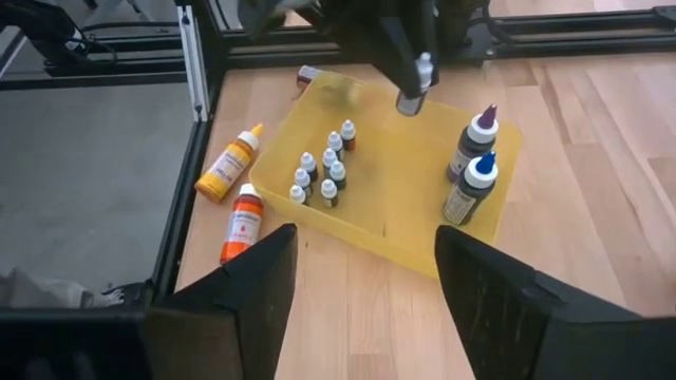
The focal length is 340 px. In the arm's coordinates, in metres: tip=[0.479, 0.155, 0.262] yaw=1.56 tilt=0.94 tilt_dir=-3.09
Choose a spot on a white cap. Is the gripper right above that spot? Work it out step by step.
White cap: pixel (330, 190)
Going straight down, the gripper lands at: (371, 356)
Offset right in the picture ≈ -0.038 m
Offset up in the picture ≈ 0.164 m
Picture right, in the arm's axes = (cos(yaw), sin(yaw)) = (cos(1.56), sin(1.56)) = (0.011, 1.000)
Picture up, in the arm's axes = (-sin(yaw), cos(yaw)) = (-1.000, 0.011)
Move = offset right × picture right + offset up × picture up = -0.038 × (0.011, 1.000) + 0.164 × (-1.000, 0.011) = (-0.164, -0.036) m
Goal = tip + move = (0.479, 0.155) + (-0.164, -0.036) = (0.315, 0.119) m
Length of the move = √((-0.164)² + (-0.036)²) = 0.168 m
Lined up (within 0.02 m)? 0.168 ≥ 0.02, so no
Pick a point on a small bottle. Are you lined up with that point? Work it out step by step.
Small bottle: pixel (472, 188)
Going straight down, the gripper lands at: (371, 356)
Offset right in the picture ≈ 0.104 m
Offset up in the picture ≈ 0.135 m
Picture right, in the arm's axes = (cos(yaw), sin(yaw)) = (cos(1.56), sin(1.56)) = (0.011, 1.000)
Picture up, in the arm's axes = (-sin(yaw), cos(yaw)) = (-1.000, 0.011)
Move = offset right × picture right + offset up × picture up = 0.104 × (0.011, 1.000) + 0.135 × (-1.000, 0.011) = (-0.134, 0.105) m
Goal = tip + move = (0.479, 0.155) + (-0.134, 0.105) = (0.345, 0.260) m
Length of the move = √((-0.134)² + 0.105²) = 0.170 m
Lined up (within 0.02 m)? 0.170 ≥ 0.02, so no
